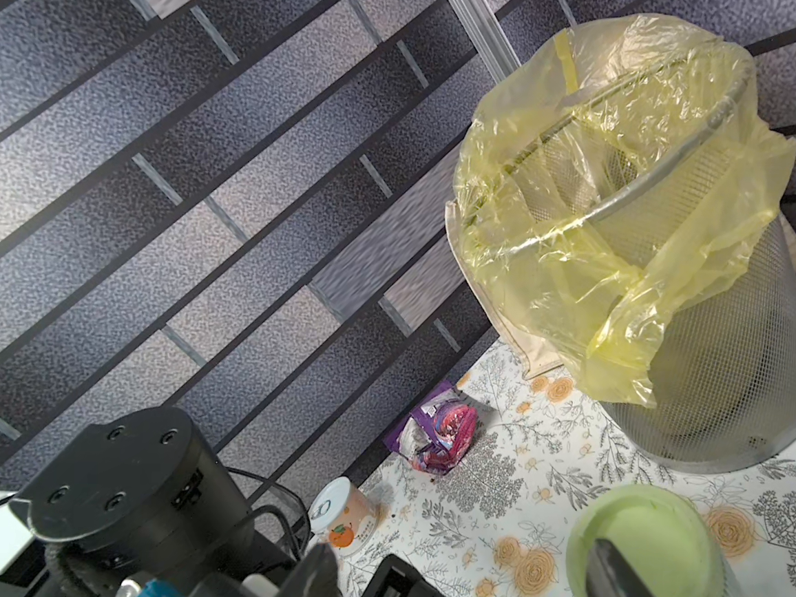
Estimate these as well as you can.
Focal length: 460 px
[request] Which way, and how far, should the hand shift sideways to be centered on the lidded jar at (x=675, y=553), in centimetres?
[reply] Approximately 11.6 centimetres to the right.
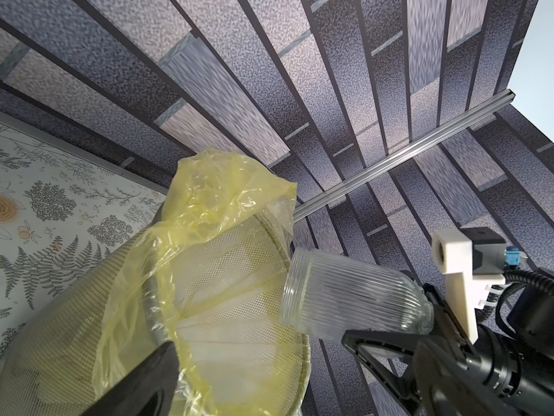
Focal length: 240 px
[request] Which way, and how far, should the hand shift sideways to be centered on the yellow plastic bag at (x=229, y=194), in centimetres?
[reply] Approximately 4.9 centimetres to the left.
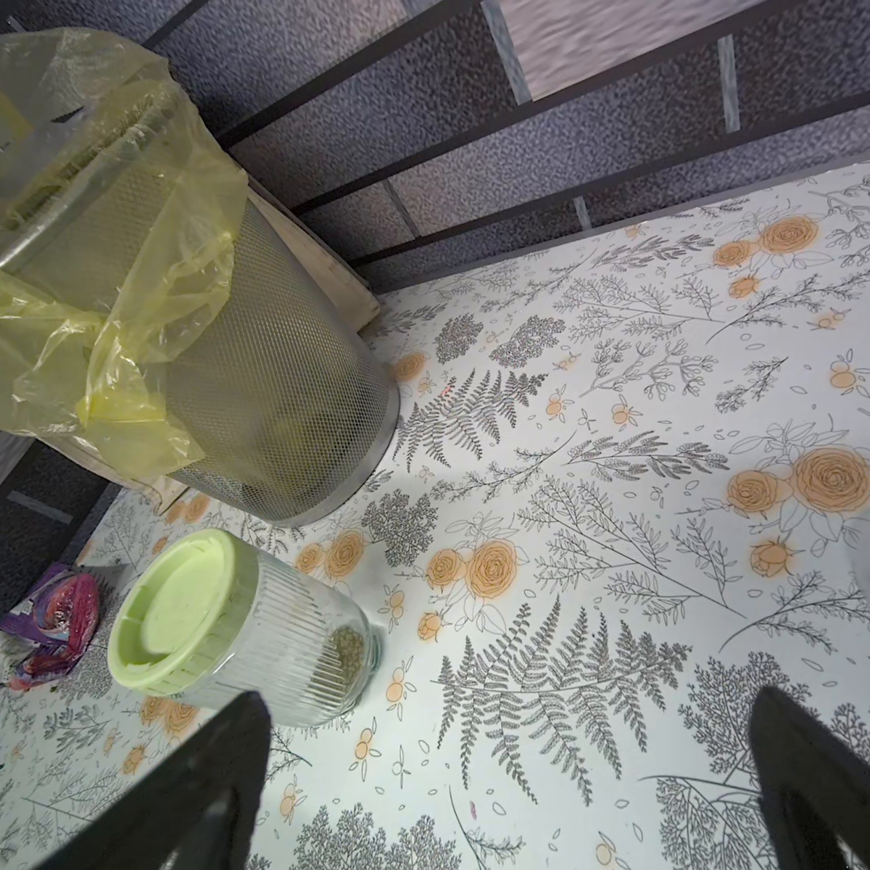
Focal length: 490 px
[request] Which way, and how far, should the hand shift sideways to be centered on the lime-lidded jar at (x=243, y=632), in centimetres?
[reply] Approximately 13.4 centimetres to the left.
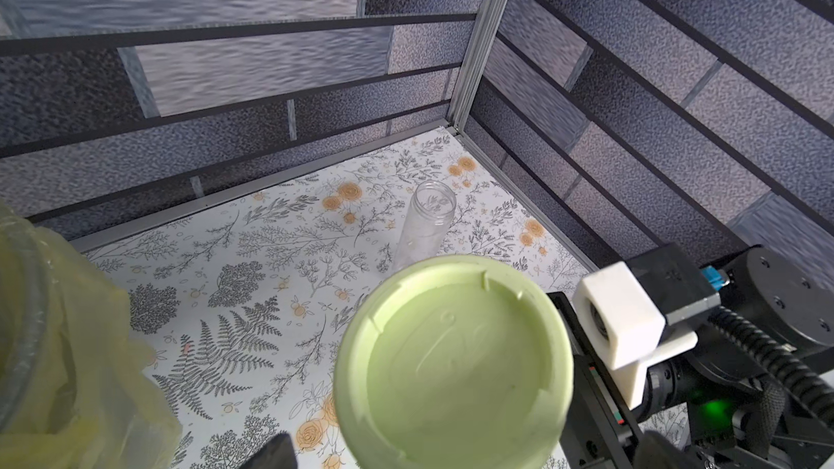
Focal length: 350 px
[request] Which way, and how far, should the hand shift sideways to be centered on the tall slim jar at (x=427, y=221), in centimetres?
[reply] Approximately 4.0 centimetres to the left.
